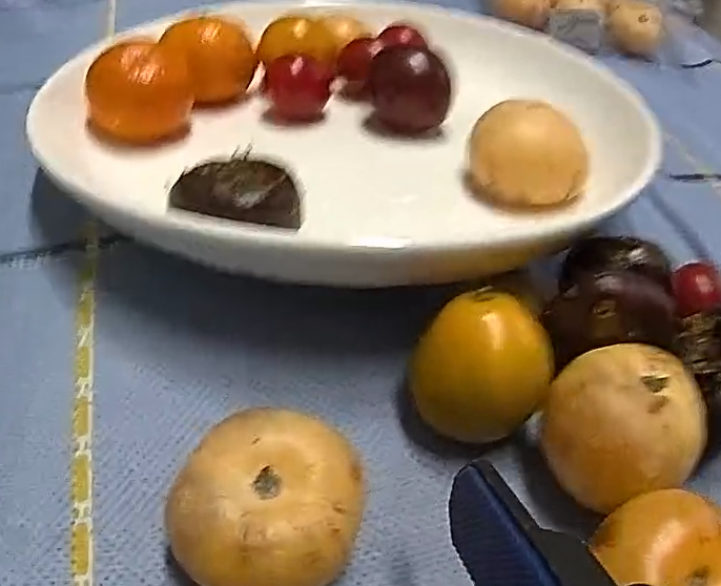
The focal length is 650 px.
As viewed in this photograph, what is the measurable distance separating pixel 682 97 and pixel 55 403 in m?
0.422

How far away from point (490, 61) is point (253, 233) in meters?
0.227

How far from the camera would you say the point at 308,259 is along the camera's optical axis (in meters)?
0.163

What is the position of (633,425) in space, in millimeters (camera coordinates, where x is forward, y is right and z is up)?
(141, 65, -30)

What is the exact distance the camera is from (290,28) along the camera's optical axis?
289 mm

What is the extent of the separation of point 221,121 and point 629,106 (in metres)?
0.183

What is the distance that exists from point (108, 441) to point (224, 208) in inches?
2.88

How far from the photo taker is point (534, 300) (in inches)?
7.45

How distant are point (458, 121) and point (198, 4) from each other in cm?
25.4

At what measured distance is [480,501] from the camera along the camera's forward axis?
0.108 meters

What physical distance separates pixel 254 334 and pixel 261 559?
88 mm

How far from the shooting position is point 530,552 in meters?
0.089

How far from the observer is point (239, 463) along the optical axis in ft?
0.431

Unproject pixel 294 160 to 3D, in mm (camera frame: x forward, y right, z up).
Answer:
(258, -26, 54)

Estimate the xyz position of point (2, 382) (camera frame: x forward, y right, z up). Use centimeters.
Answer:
(16.9, -10.5, -2.8)

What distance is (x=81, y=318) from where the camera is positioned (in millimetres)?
192

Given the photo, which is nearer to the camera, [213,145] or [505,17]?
[213,145]

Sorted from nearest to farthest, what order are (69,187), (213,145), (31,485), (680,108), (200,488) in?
(200,488), (31,485), (69,187), (213,145), (680,108)

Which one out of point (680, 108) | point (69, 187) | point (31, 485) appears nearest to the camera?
point (31, 485)

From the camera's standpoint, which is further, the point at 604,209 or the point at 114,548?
the point at 604,209

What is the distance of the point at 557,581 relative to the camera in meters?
0.082

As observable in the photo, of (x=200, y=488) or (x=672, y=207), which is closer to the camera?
(x=200, y=488)

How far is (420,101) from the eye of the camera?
10.26 inches
